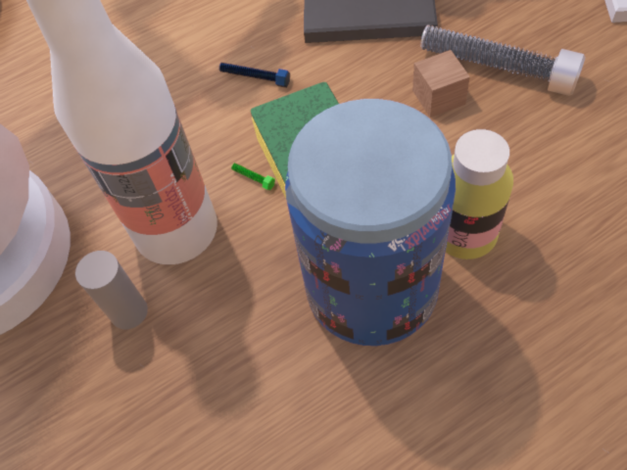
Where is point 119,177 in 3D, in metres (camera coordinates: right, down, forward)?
(-0.108, -0.032, 0.384)

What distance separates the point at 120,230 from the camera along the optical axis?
489 mm

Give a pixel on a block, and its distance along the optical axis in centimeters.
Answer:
[440, 83], 49.5 centimeters

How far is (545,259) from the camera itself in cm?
45.0

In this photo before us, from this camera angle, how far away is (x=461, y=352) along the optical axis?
42.3 cm

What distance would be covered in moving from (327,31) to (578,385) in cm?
32.6

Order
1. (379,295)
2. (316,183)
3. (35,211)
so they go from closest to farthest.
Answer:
(316,183), (379,295), (35,211)

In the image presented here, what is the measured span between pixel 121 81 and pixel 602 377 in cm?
31.7

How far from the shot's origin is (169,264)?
1.548ft

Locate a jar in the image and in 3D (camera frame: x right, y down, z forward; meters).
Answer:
(370, 217), at (0.026, -0.008, 0.313)

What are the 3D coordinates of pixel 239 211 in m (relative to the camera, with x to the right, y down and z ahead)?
(-0.052, -0.017, 0.489)

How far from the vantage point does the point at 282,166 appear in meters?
0.465

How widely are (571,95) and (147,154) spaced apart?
323 mm

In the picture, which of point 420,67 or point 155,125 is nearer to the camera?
point 155,125

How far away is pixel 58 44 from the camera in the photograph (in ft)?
1.045

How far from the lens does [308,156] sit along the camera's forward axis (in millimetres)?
334

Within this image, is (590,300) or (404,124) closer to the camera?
(404,124)

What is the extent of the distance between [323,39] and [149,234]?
0.231 meters

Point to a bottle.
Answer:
[479,193]

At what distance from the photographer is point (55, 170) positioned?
522 mm

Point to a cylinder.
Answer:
(112, 289)
